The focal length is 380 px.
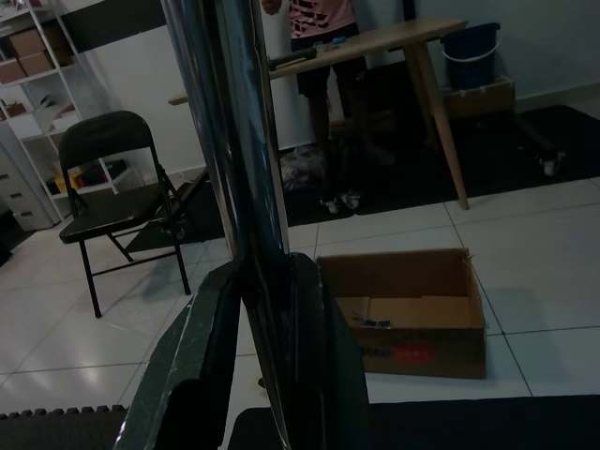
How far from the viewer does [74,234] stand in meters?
1.396

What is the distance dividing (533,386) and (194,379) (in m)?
1.026

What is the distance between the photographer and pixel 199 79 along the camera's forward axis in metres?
0.084

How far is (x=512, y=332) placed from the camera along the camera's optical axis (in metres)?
0.992

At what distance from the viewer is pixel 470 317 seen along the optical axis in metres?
1.055

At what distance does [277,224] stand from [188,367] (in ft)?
0.132

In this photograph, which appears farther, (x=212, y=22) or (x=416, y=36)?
(x=416, y=36)

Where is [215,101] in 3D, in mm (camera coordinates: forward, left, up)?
(85, 19, 27)

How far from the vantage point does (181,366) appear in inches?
2.69

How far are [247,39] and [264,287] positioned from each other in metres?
0.058

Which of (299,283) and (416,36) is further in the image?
(416,36)

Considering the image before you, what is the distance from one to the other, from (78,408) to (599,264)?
1.621 m

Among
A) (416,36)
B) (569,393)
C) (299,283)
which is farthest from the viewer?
(416,36)

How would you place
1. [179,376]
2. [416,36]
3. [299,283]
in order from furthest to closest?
[416,36] > [299,283] > [179,376]

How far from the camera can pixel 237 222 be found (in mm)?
93

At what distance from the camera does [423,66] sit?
133.4cm

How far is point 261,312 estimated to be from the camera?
99mm

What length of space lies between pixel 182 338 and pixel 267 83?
0.200ft

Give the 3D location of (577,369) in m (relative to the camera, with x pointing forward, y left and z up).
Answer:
(0.869, -0.634, -0.334)

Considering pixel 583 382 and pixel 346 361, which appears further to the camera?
pixel 583 382

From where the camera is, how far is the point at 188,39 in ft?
0.266

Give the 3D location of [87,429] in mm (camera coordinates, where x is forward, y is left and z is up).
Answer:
(1065, 599, -579)
